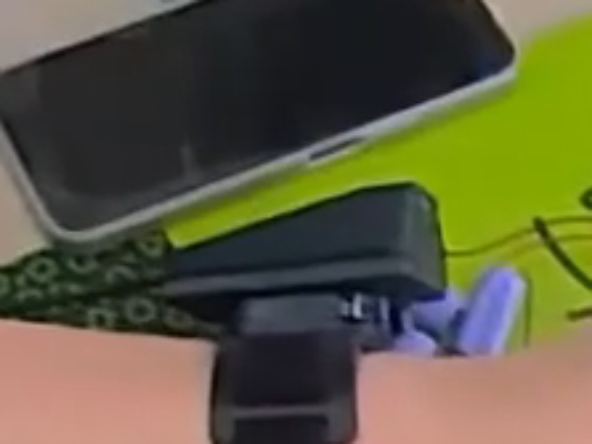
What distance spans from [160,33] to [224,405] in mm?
185

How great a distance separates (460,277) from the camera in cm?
49.1

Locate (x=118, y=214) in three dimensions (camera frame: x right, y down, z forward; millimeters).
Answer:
(-52, -2, 502)

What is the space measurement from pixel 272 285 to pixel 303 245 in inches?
0.51

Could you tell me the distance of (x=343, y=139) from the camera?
51.8cm

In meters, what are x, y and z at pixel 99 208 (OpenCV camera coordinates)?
(-0.058, -0.004, 0.506)

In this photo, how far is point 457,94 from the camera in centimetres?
52.8

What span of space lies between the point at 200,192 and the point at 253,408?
0.120 m

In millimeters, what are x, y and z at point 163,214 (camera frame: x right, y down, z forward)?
(-39, -2, 503)

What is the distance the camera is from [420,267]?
0.431 metres

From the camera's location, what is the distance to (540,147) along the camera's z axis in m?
0.529

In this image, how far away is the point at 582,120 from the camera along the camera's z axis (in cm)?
53.4

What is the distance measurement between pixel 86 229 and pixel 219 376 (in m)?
0.112

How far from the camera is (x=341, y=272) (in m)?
0.424

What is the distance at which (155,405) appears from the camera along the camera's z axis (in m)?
0.412

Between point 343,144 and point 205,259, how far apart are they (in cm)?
9.5

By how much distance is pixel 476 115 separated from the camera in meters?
0.533
